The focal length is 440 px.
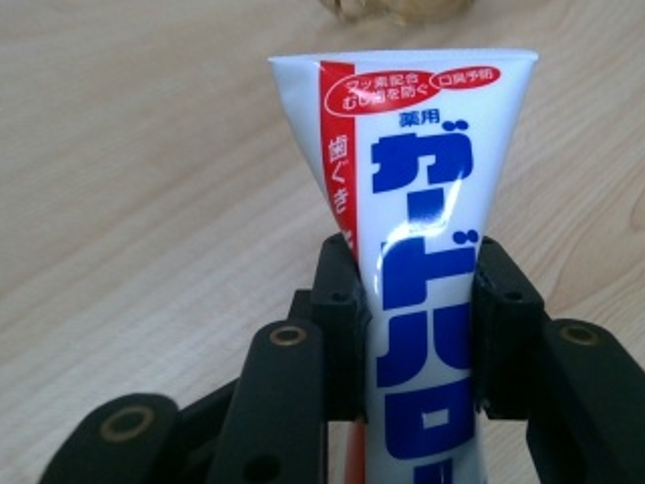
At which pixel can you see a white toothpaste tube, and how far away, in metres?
(428,192), 0.081 metres

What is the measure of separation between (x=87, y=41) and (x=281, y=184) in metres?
0.107

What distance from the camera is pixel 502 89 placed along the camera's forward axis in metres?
0.080

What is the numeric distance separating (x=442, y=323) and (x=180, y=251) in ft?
0.395

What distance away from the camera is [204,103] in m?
0.190

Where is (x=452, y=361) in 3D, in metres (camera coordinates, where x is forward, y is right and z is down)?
(0.083, 0.025, 0.023)

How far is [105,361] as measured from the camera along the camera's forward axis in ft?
0.536

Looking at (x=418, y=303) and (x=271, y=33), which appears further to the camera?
(x=271, y=33)

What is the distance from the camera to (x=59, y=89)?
0.627ft

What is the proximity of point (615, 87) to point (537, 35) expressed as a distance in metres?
0.045

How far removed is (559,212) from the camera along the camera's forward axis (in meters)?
0.179

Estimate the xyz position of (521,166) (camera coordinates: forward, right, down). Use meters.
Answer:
(0.184, 0.087, -0.033)

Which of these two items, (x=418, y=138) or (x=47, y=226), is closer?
(x=418, y=138)

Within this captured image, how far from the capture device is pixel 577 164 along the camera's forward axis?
18.5 cm

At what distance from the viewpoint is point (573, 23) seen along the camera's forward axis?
0.204 metres

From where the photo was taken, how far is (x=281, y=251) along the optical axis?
0.174 meters

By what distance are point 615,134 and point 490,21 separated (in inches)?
3.13

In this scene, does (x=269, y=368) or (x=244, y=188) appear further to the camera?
(x=244, y=188)
